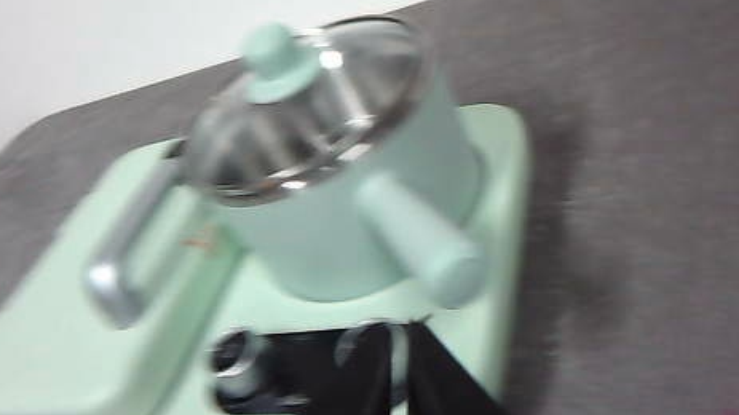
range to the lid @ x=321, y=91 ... 16.2 inches
